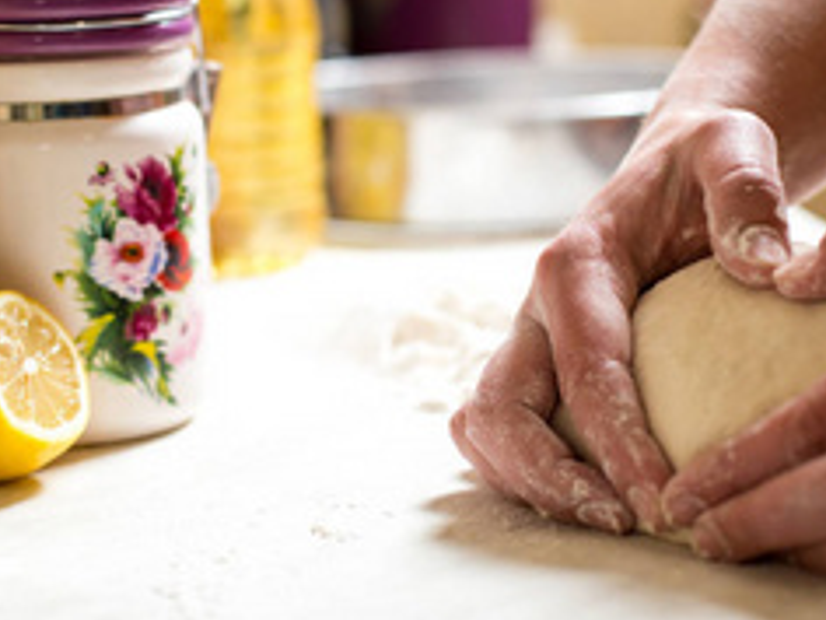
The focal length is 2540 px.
(1) Not the pixel distance, the real one: how far is the metal bowl seen at (477, 138) from the lemon slice seen at (29, 387)? Round it.
Solution: Around 39 centimetres.
(2) What depth does the camera see the bread dough seen at (747, 348) at? Round it.
Solution: Roughly 75 centimetres.
(3) I'd like the distance from the camera to the lemon slice seen at (29, 387). Round it.
Solution: I'd say 81 centimetres.
